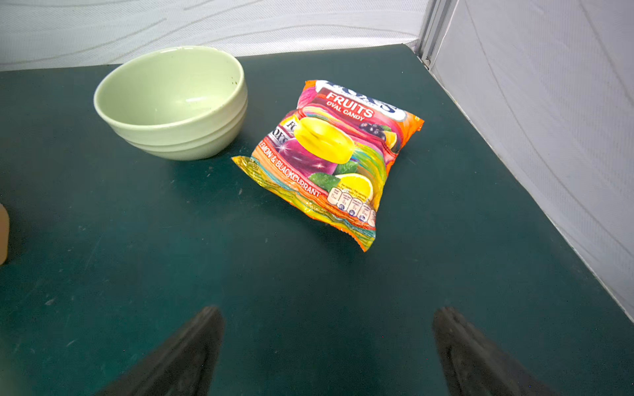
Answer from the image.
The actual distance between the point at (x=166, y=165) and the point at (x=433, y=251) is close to 268 mm.
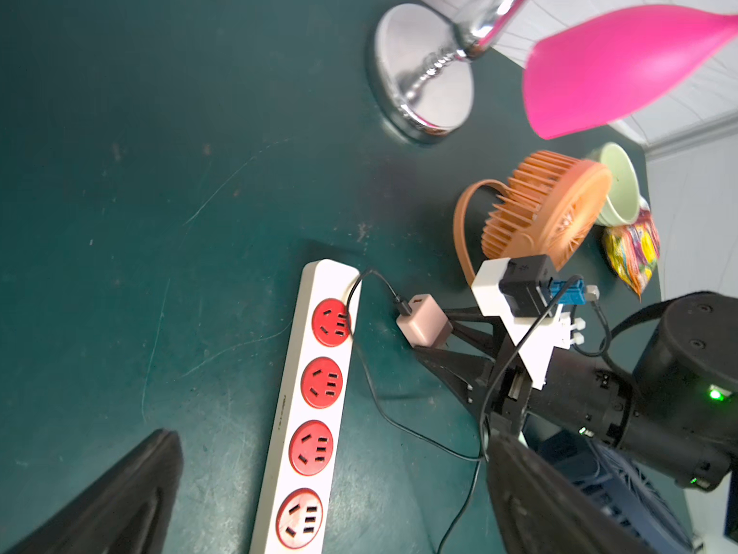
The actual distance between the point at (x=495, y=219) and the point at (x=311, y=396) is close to 258 mm.
